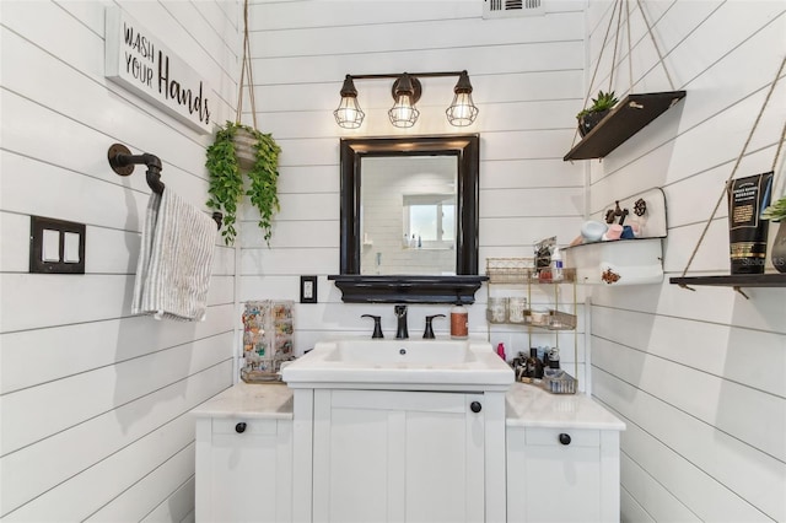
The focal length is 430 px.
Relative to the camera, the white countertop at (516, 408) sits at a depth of 112.5 centimetres.
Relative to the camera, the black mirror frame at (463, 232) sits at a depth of 142.0 centimetres.
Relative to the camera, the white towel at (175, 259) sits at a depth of 99.6 centimetres.
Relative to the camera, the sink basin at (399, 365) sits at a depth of 111.6 centimetres.
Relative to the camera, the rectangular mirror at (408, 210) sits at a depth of 143.1 centimetres.
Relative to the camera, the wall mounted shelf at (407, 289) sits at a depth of 142.7 centimetres.
